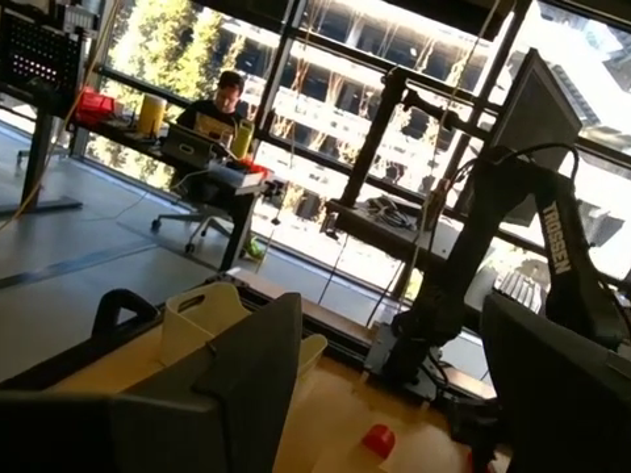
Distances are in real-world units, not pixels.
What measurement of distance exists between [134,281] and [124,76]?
6.826 feet

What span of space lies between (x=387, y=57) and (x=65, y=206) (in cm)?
265.6

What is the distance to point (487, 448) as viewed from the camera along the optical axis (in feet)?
1.62

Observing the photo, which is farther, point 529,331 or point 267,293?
point 267,293

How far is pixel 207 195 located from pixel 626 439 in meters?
2.32

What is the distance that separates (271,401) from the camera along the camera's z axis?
0.08m

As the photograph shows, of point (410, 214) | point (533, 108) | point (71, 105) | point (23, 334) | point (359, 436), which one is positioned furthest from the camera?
point (71, 105)

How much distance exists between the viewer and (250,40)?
3.49 m

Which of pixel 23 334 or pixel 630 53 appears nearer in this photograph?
pixel 23 334

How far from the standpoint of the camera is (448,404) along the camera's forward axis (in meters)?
0.69

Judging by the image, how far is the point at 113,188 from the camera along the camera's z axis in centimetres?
391.7

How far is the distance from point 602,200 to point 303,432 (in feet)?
11.46

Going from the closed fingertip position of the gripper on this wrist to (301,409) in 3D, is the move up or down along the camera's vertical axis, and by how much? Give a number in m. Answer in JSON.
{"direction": "down", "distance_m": 0.218}

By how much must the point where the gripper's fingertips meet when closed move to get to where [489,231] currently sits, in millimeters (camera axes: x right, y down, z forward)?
(242, -27, 510)

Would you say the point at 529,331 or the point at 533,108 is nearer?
the point at 529,331

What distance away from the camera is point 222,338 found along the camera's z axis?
0.08m

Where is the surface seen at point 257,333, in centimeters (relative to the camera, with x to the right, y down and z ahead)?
(-1.1, 1.8, 8.1)

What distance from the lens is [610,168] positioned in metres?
3.09

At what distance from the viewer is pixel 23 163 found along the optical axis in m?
3.63

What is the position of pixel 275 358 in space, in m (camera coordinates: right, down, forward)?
(-0.008, 0.023, 0.082)

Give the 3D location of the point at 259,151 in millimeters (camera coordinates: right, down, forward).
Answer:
(-458, -708, 3612)

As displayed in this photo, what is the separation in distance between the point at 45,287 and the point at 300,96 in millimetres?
2247

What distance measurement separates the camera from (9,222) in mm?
2680

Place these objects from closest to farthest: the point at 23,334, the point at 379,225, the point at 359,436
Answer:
the point at 359,436
the point at 379,225
the point at 23,334

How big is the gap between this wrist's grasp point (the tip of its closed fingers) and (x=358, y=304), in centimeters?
310.8

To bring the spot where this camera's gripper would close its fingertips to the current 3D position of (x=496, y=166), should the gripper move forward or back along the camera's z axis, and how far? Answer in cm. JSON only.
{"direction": "forward", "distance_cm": 48.1}
